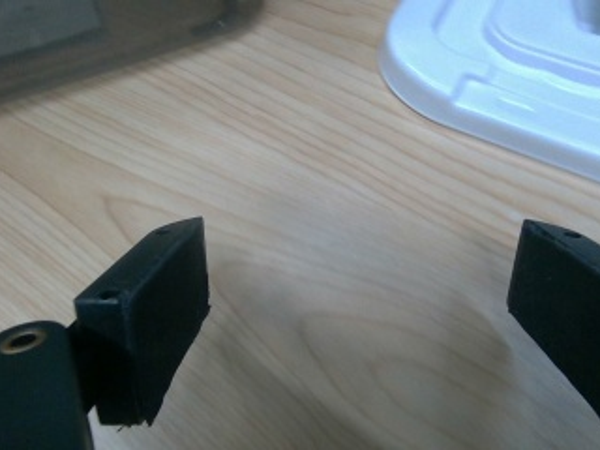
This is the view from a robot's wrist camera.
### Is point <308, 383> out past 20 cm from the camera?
No

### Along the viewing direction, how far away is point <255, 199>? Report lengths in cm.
Roughly 13.1 cm

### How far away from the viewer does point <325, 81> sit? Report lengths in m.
Roughly 0.158 m

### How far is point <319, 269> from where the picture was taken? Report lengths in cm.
Roughly 11.7 cm

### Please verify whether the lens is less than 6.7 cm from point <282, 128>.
No

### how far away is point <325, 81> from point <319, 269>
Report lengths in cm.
Roughly 8.0 cm

